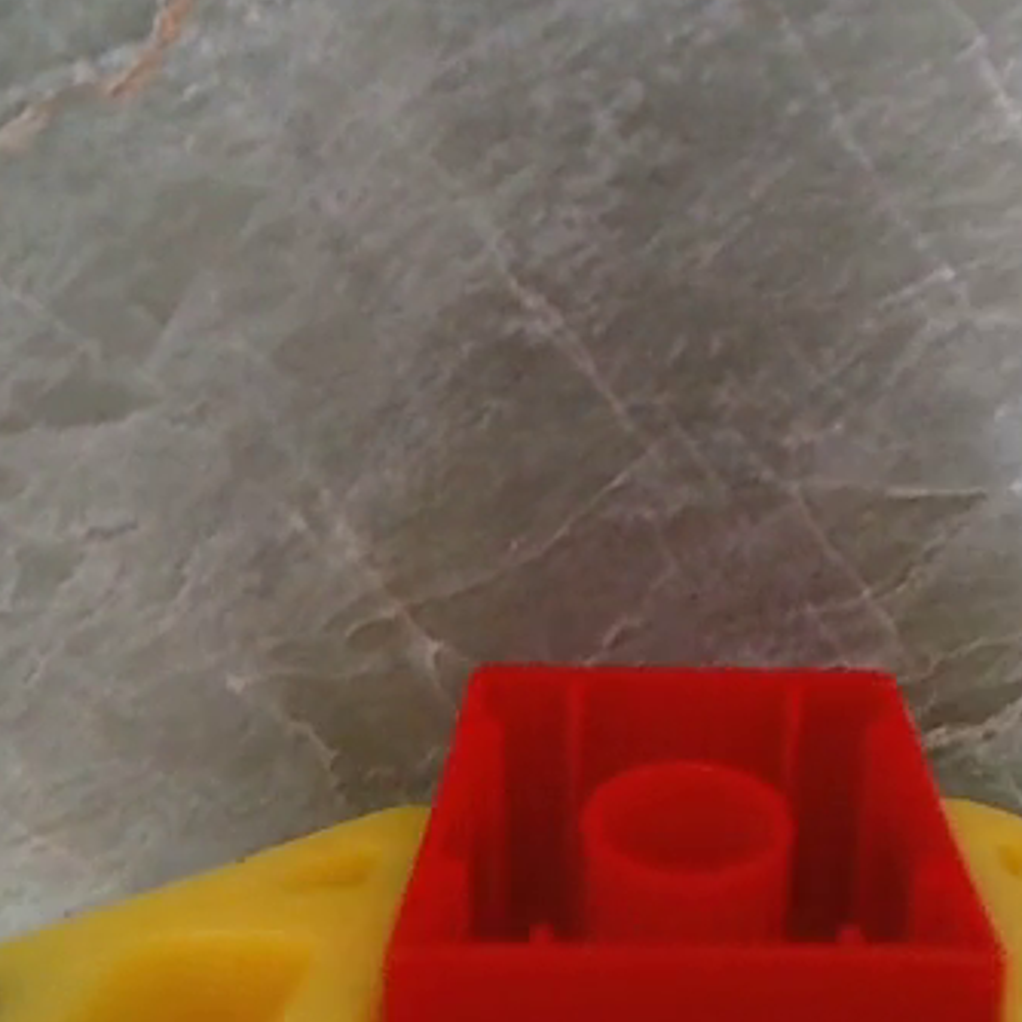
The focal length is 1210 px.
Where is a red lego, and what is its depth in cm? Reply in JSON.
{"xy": [693, 922], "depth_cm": 6.9}
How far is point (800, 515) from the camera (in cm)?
8.7
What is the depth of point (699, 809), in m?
0.077
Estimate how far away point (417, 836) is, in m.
0.082
